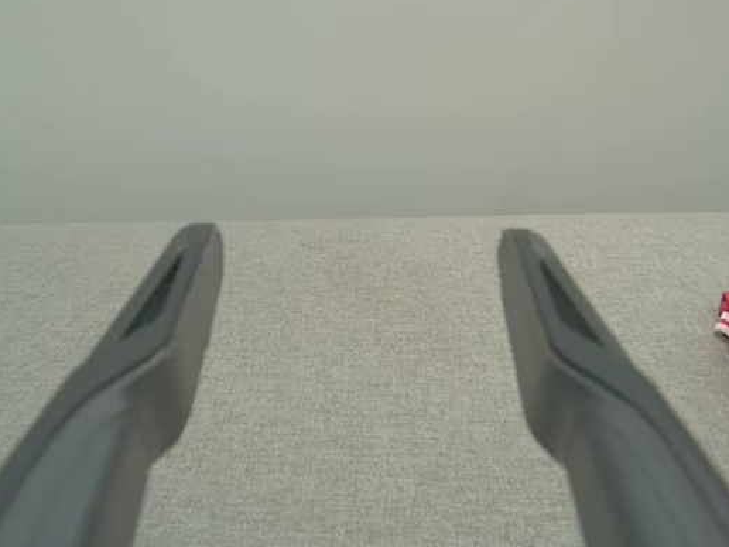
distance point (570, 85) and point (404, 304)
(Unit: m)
0.341 meters

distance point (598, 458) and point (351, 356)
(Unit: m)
0.293 meters

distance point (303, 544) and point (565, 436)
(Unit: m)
0.212 meters

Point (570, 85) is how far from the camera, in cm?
63.6 centimeters

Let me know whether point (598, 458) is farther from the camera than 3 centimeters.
yes

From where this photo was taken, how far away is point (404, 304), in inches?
16.2 inches

